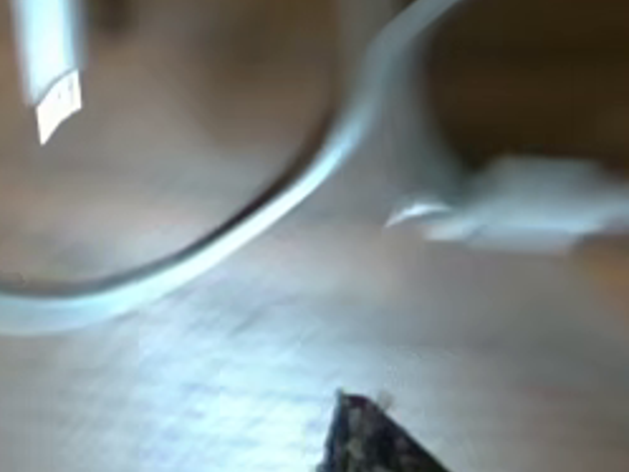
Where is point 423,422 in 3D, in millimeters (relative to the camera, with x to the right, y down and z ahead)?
(17, 32, 148)

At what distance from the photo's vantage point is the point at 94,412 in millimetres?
155

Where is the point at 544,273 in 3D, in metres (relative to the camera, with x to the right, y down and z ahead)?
(0.034, 0.006, 0.137)

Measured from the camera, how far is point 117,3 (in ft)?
0.417

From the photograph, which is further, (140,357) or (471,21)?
(140,357)

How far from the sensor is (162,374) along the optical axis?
0.151 meters

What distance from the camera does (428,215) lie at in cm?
13.5

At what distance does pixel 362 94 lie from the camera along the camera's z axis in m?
0.129

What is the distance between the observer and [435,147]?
131mm

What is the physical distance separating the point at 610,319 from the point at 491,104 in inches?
1.51

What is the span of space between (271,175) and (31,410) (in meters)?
0.070

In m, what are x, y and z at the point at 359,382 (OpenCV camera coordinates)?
(0.007, 0.025, 0.147)

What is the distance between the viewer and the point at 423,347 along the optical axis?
14.3cm

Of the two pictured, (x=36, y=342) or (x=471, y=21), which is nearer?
(x=471, y=21)

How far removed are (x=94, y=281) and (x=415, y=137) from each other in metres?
0.061

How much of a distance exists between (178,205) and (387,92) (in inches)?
1.54

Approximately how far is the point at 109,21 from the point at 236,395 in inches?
2.75

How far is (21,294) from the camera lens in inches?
5.82

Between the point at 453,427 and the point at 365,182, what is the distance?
45 millimetres

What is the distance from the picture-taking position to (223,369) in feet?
0.489
